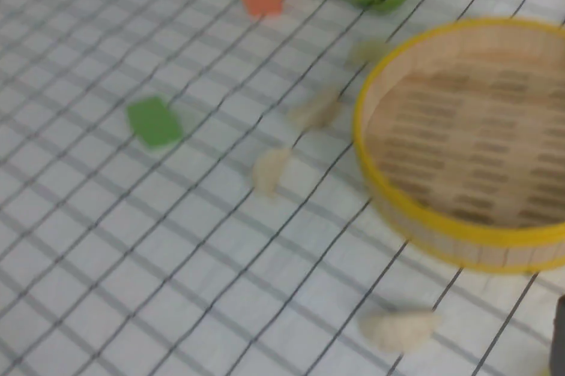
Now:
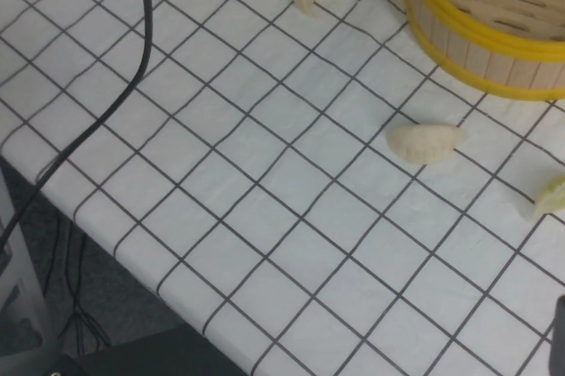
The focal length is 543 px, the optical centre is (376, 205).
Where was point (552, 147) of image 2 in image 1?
[540, 328]
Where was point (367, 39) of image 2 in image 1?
[328, 223]
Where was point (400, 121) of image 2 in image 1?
[371, 307]
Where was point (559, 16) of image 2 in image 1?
[527, 188]
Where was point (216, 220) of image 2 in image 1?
out of view
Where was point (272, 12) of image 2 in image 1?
[233, 200]
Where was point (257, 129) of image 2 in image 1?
[218, 325]
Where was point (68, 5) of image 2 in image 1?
[36, 206]
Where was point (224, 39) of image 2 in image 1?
[187, 232]
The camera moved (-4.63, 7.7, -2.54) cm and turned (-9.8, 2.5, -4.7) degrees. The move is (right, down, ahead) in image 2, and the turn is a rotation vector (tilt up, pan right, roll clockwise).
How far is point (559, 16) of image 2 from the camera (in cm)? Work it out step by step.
Same point in image 1: (527, 188)
Lens distortion: small
Corrected for the turn = (527, 188) rotated by (9.8, -2.5, 4.7) degrees = (509, 106)
Disparity in y = 106 - 16 = 90 px
Pixels from centre = 106 - 205 = -99 px
Depth = (focal length · move down - pixels from centre · move ahead) / disparity = (543 · 7.7 - (-99) · (-2.54)) / 90 = (4181.1 - 251.46) / 90 = 3929.64 / 90 = 43.7 cm
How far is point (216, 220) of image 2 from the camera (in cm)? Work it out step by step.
Same point in image 1: out of view, so can't triangulate
Depth by eye ≈ 42.5 cm
